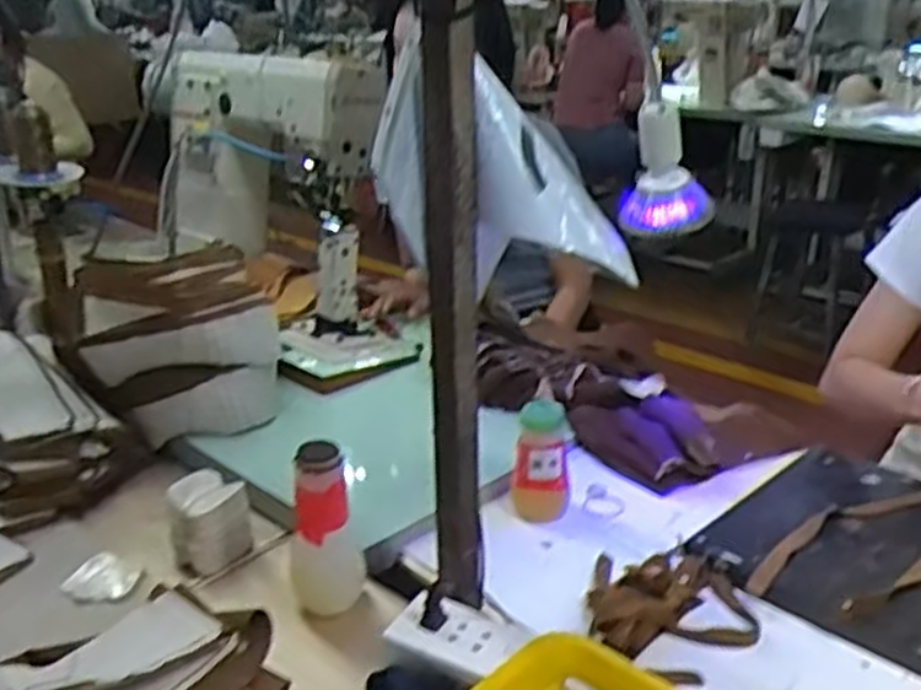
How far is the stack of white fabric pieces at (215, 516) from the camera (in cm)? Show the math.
Edges: (209, 468), (209, 576)
Physical span ≈ 11.4 cm
Span in pixels = 576 − 468 = 108 px
Focal length ≈ 910 px
Distance = focal length × physical span ÷ span in pixels = 910 × 11.4 ÷ 108 = 96.1 cm
